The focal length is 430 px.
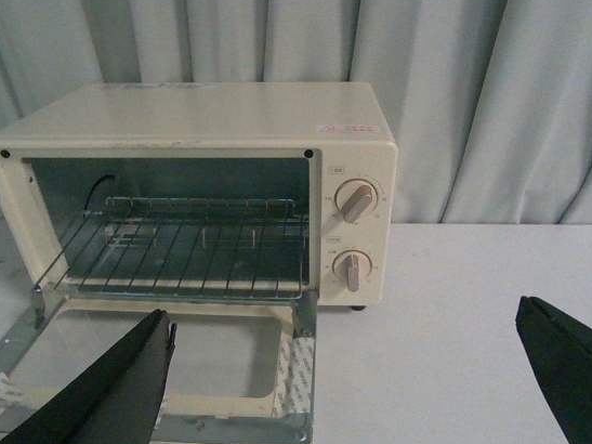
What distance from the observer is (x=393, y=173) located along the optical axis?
0.36 m

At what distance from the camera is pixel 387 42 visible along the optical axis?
48.9 cm

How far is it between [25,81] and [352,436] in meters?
0.54

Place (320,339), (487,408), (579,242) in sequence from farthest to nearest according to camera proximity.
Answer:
(579,242), (320,339), (487,408)

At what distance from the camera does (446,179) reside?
0.60 m

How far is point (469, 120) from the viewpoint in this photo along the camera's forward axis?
1.817 feet

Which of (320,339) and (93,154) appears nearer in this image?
(93,154)

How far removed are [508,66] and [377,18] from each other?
0.16 m

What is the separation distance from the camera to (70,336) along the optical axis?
0.45 meters

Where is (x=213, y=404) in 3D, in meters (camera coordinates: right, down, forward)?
(-0.072, 0.160, 0.378)

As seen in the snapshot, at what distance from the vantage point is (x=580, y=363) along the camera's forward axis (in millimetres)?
81

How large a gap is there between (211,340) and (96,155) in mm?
213

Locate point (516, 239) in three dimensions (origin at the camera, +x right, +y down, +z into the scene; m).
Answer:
(0.313, 0.025, 0.612)

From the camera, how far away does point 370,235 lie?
0.40 meters

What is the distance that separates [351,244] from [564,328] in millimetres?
318

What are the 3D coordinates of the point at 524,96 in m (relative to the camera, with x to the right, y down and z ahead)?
(0.274, -0.150, 0.513)

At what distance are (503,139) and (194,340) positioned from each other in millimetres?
446

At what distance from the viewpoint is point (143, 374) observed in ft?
0.28

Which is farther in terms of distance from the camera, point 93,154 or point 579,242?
point 579,242

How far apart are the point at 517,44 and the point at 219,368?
18.54 inches

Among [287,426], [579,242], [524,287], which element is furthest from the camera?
[579,242]

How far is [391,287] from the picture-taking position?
523 mm
